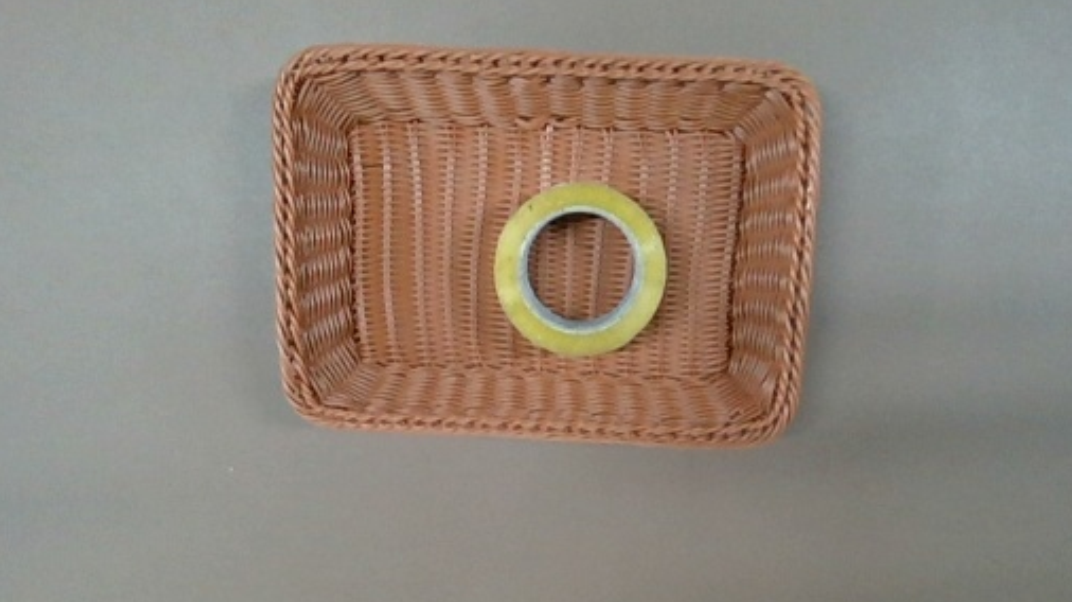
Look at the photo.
the brown basket width across = 9.5 inches
true length of the brown basket = 13.6 inches
